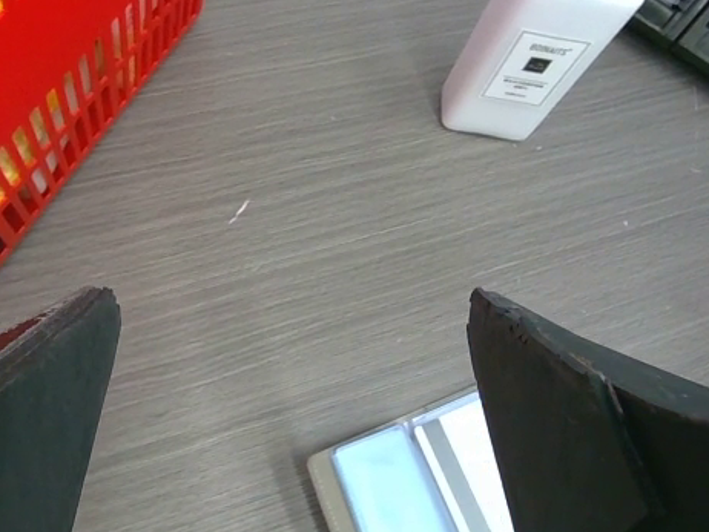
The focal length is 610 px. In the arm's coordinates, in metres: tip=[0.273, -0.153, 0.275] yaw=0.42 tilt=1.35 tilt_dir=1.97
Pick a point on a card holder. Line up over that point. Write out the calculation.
Card holder: at (353, 526)
Spot straight below the gripper: (242, 445)
Error right in the image ≈ 0.062 m
Error up in the image ≈ -0.047 m
Image right, in the arm's axes = (cos(yaw), sin(yaw)) = (cos(0.42), sin(0.42)) = (0.913, 0.408)
Image up, in the arm's axes = (-sin(yaw), cos(yaw)) = (-0.408, 0.913)
Move = error right × image right + error up × image up = 0.062 × (0.913, 0.408) + (-0.047) × (-0.408, 0.913) = (0.076, -0.018) m
New position = tip + move = (0.273, -0.153) + (0.076, -0.018) = (0.349, -0.171) m
Length of the move = √(0.076² + (-0.018)²) = 0.078 m
Lined up before the move (within 0.02 m)? 0.078 ≥ 0.02, so no
